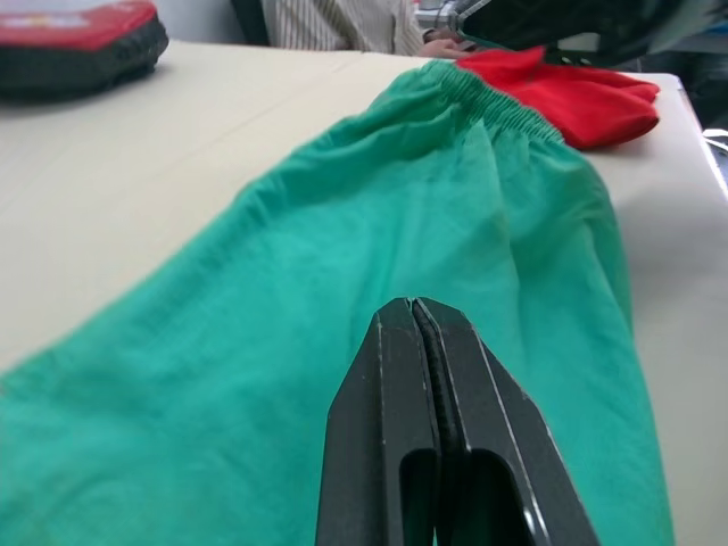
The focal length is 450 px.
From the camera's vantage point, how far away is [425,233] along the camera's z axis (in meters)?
0.21

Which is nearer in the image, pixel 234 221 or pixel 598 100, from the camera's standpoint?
pixel 234 221

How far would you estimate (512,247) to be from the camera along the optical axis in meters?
0.20

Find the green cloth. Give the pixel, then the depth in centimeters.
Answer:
[375, 286], 19.4 centimeters

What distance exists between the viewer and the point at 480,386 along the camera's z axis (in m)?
0.07

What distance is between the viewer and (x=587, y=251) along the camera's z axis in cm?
19.5

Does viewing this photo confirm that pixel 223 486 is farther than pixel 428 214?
No

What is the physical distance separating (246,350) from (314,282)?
0.04m

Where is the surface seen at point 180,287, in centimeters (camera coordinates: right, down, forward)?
(-8.0, 0.7, 19.5)

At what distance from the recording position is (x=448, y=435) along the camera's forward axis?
0.06 meters

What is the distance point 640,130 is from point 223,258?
0.35m

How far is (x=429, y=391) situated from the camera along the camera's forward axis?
65 millimetres

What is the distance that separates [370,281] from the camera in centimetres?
19.9

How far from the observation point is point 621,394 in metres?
0.15

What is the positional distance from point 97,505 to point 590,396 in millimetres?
159

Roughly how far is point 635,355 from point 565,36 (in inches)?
5.20

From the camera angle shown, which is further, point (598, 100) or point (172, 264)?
point (598, 100)

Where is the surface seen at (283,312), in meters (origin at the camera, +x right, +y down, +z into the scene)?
(-0.034, 0.017, 0.191)
